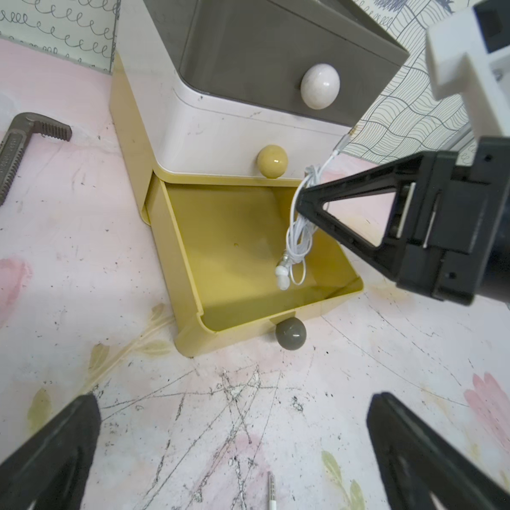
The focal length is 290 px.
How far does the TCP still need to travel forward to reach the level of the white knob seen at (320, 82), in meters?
0.176 meters
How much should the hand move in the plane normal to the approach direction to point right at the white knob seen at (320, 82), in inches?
right 2.5 inches, up 3.7 inches
